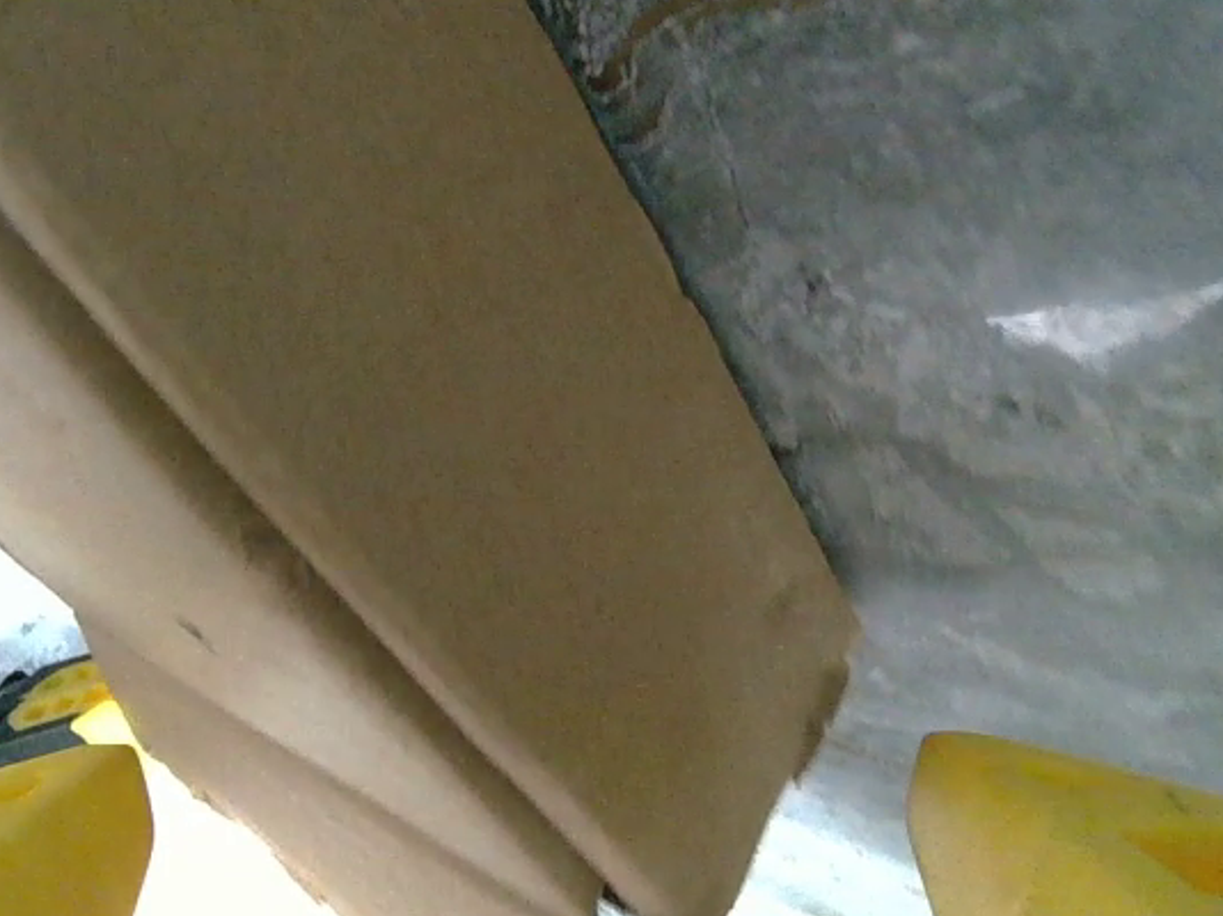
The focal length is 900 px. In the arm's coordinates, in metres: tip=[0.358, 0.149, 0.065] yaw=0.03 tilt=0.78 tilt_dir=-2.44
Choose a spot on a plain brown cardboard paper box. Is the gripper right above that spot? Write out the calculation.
Plain brown cardboard paper box: at (280, 127)
Where the gripper would land: (530, 781)
Error right in the image ≈ -0.033 m
Error up in the image ≈ 0.057 m
Image right, in the arm's axes = (cos(yaw), sin(yaw)) = (cos(0.03), sin(0.03)) = (1.000, 0.030)
Image up, in the arm's axes = (-sin(yaw), cos(yaw)) = (-0.030, 1.000)
Move = error right × image right + error up × image up = -0.033 × (1.000, 0.030) + 0.057 × (-0.030, 1.000) = (-0.035, 0.056) m
Target = tip + move = (0.358, 0.149) + (-0.035, 0.056) = (0.323, 0.205) m
Distance to move = √((-0.035)² + 0.056²) = 0.066 m
Lined up (within 0.02 m)? 0.066 ≥ 0.02, so no
